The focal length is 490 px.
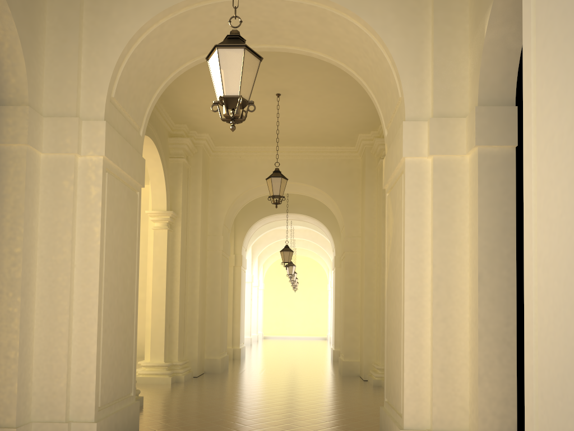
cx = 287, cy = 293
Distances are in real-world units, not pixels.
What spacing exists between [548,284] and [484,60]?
3933 millimetres

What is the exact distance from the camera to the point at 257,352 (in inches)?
876

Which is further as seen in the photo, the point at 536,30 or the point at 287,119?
the point at 287,119

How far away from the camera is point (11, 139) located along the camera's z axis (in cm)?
548

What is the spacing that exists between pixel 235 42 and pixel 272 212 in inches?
583

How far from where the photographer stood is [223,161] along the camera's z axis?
14494mm

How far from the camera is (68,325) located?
5.72 meters

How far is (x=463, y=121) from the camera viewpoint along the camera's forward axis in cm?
562

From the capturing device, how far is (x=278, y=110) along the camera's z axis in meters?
11.7

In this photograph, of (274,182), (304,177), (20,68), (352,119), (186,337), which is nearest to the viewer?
(20,68)

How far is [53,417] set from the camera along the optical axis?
223 inches

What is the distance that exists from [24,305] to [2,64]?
8.83ft

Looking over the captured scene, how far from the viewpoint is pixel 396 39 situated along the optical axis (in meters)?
5.83

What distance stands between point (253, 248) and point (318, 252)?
539cm

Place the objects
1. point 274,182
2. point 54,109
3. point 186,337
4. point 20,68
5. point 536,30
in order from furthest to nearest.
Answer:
1. point 186,337
2. point 274,182
3. point 54,109
4. point 20,68
5. point 536,30

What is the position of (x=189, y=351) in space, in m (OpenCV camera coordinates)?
(-2.63, 1.56, 13.29)

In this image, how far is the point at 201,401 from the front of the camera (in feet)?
31.4

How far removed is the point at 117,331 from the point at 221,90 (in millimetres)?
3569

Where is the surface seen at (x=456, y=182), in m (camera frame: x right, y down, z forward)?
(1.94, -1.27, 5.63)

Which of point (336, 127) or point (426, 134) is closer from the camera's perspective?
point (426, 134)

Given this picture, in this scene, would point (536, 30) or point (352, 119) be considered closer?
point (536, 30)

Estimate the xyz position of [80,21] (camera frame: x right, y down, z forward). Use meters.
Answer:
(-2.49, -3.27, 5.91)

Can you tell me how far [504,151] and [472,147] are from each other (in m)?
0.33
